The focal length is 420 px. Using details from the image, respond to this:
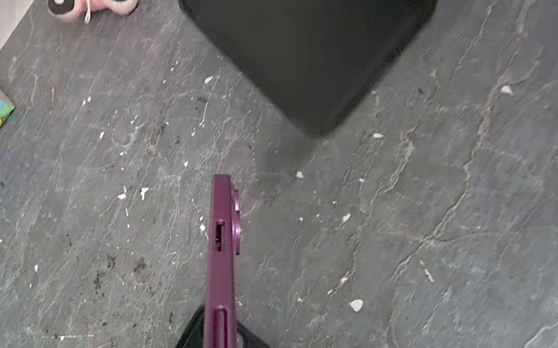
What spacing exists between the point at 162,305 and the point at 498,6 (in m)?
0.31

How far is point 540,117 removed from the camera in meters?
0.28

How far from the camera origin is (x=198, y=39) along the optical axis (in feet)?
1.35

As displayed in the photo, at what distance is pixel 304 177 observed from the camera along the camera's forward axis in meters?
0.32

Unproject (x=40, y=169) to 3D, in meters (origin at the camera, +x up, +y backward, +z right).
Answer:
(0.005, -0.424, -0.256)

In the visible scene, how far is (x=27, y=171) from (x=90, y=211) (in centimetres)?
11.5

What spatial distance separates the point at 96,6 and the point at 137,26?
51 mm

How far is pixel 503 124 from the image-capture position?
11.31 inches

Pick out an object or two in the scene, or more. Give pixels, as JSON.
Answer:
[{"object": "purple phone", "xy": [221, 323]}]

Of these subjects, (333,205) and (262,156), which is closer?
(333,205)

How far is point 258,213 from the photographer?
318 millimetres

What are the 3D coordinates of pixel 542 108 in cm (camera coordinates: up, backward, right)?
(3.4, -28.4, 15.5)

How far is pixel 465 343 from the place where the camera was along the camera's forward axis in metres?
0.24

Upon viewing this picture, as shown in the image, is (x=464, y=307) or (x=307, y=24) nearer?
(x=307, y=24)

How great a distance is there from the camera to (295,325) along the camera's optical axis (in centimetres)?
27.6

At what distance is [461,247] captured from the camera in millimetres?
265

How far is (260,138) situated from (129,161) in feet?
0.43

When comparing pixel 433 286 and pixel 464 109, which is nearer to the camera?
pixel 433 286
